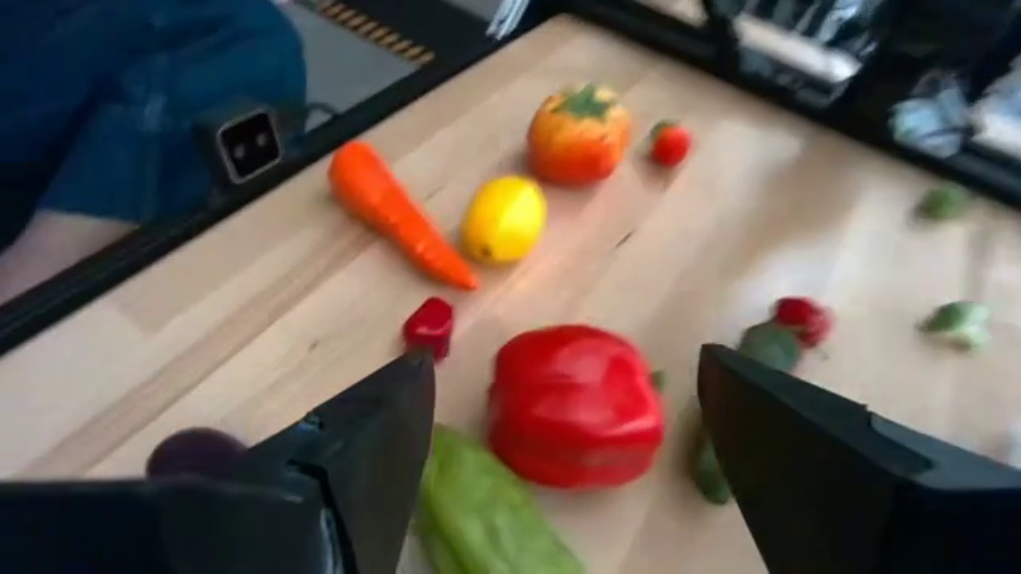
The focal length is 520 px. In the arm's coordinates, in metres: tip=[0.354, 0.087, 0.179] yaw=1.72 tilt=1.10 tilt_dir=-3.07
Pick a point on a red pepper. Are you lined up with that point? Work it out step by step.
Red pepper: at (576, 405)
Spot straight below the gripper: (482, 552)
Offset right in the image ~ 0.038 m
Offset up in the image ~ 0.059 m
Image right, in the arm's axes = (cos(yaw), sin(yaw)) = (cos(1.72), sin(1.72)) = (-0.149, 0.989)
Image up, in the arm's axes = (-sin(yaw), cos(yaw)) = (-0.989, -0.149)
Move = offset right * image right + offset up * image up = 0.038 * (-0.149, 0.989) + 0.059 * (-0.989, -0.149) = (-0.064, 0.029) m
Target = tip + move = (0.354, 0.087) + (-0.064, 0.029) = (0.290, 0.116) m
Length of the move = sqrt((-0.064)**2 + 0.029**2) = 0.070 m
Lined up (within 0.02 m)? 0.070 >= 0.02, so no
